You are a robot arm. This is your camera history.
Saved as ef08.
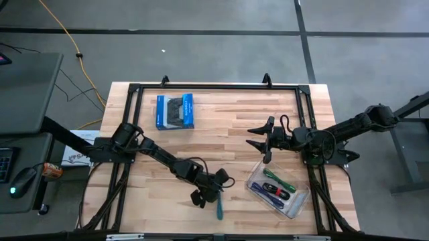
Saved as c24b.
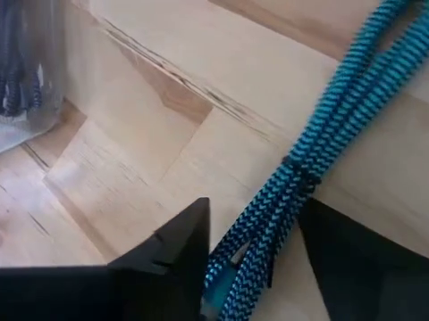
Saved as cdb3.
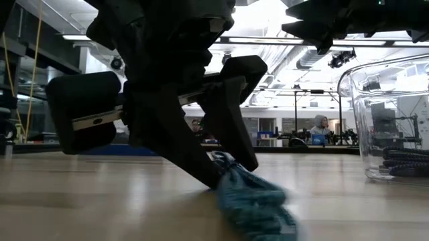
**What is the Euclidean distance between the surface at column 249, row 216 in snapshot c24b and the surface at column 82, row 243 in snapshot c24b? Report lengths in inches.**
About 3 in.

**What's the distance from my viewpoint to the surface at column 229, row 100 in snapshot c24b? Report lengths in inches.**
About 4 in.

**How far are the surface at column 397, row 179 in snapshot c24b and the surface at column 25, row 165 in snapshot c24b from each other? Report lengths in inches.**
About 6 in.

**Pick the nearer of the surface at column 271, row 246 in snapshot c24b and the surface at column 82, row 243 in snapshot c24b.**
The surface at column 271, row 246 in snapshot c24b.

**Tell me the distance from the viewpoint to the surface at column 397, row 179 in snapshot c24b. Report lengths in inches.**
About 3 in.

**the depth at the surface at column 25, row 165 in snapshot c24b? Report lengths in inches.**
About 6 in.

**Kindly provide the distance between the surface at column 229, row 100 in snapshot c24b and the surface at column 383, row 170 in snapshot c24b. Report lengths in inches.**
About 2 in.

